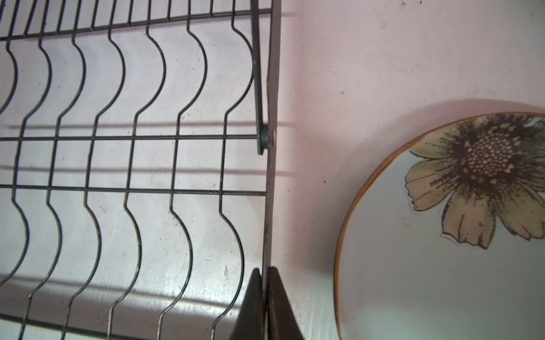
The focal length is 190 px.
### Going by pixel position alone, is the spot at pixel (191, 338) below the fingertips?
yes

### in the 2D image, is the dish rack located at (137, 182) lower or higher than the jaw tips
higher

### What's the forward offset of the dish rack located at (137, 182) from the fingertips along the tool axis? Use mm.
65 mm

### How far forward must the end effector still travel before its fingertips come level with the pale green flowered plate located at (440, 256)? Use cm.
2 cm

